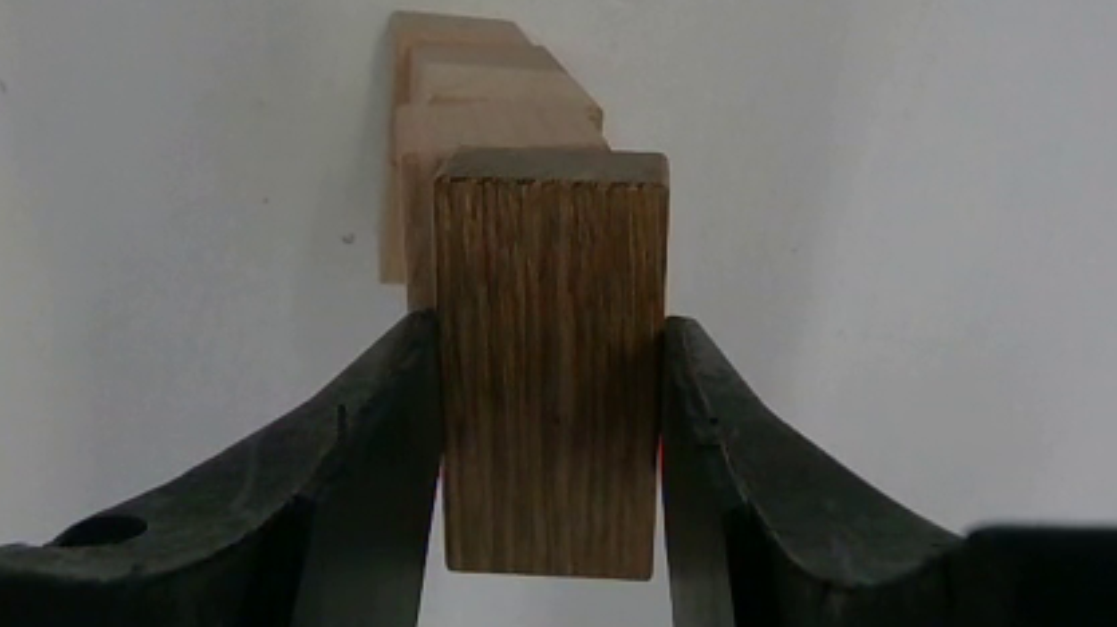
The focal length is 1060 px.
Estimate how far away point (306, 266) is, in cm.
27.1
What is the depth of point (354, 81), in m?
0.258
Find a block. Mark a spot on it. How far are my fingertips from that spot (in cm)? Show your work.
Where the fingertips would meet: pixel (552, 334), depth ~ 14.9 cm
Block: pixel (553, 237), depth ~ 13.0 cm
Forward = object depth - fingertip depth = 13.0 - 14.9 = -1.9 cm
Right of the fingertips ~ 0.1 cm
Down from the fingertips ~ -1.4 cm
Total distance = sqrt(forward**2 + right**2 + down**2) = sqrt((-1.9)**2 + 0.1**2 + (-1.4)**2) = 2.4 cm
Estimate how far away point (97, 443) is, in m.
0.276
